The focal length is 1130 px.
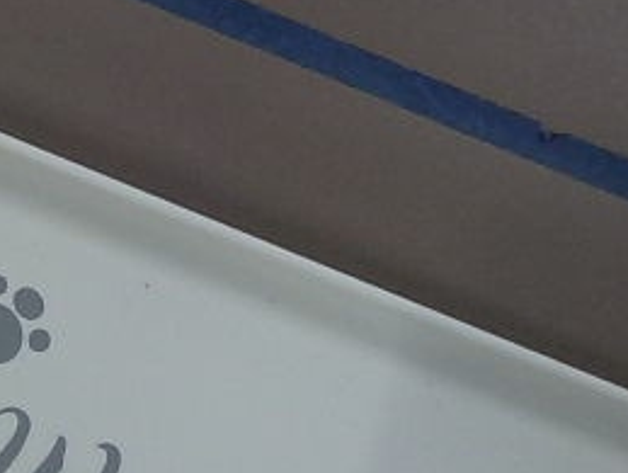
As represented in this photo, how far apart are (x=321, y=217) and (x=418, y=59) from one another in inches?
1.79

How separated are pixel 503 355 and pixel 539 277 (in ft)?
0.08

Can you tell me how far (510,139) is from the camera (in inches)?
11.06

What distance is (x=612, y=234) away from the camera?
0.29 metres

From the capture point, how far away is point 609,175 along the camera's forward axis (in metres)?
0.29

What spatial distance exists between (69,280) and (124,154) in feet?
0.10

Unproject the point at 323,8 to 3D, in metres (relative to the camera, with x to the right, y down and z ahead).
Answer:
(0.002, -0.055, 0.272)

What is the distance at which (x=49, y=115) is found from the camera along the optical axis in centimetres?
25.6

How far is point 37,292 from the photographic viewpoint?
9.91 inches

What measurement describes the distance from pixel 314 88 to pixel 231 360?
0.220 feet

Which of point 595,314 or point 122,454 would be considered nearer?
point 122,454

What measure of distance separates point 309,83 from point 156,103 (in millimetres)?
37

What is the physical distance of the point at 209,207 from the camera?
263mm

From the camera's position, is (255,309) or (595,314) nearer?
(255,309)

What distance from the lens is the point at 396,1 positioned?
0.28 metres

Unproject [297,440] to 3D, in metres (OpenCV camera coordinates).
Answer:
(-0.004, 0.046, 0.264)

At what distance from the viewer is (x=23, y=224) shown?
0.825 ft

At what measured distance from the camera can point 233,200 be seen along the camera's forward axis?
10.42 inches

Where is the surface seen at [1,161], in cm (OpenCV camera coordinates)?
(-7.0, -1.7, 24.8)

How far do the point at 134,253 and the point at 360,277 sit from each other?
53 mm
